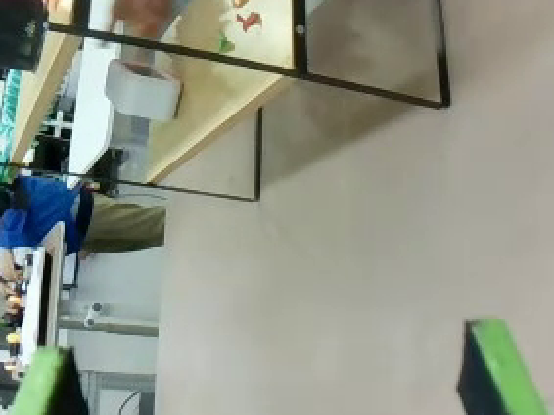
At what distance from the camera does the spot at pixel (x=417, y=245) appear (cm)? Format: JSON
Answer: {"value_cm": 63.8}
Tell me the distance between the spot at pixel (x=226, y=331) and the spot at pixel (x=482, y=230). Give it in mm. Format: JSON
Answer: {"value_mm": 504}
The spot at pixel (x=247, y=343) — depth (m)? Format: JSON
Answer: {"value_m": 0.914}
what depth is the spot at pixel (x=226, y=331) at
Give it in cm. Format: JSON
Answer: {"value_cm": 98.5}
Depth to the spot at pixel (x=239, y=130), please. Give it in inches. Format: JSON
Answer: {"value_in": 40.5}
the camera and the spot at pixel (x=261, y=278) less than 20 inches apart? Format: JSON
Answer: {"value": false}
